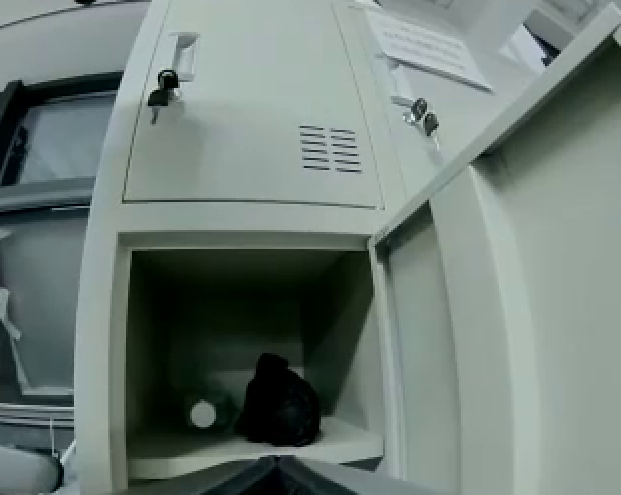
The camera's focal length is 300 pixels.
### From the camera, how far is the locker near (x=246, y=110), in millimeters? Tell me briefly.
From the lens, the locker near (x=246, y=110) is about 321 millimeters away.

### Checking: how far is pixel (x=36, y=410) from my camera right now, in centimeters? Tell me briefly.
From where the picture was taken, pixel (x=36, y=410) is about 60.0 centimeters away.

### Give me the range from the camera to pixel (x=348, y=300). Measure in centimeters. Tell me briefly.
In this image, the depth of pixel (x=348, y=300) is roughly 40.0 centimeters.

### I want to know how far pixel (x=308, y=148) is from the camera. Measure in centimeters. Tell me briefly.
From the viewpoint of this photo, pixel (x=308, y=148) is 32.0 centimeters away.

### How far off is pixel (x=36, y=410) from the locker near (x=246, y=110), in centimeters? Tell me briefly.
The vector from the locker near (x=246, y=110) to pixel (x=36, y=410) has a length of 99.8 centimeters.

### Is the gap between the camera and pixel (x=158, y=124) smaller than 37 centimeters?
Yep

